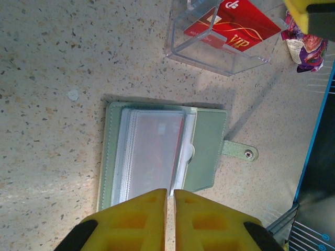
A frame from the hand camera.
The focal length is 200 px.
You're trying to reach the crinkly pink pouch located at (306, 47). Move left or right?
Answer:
Right, as far as I can tell.
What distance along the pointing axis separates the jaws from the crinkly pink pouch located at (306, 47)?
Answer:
The crinkly pink pouch located at (306, 47): 254mm.
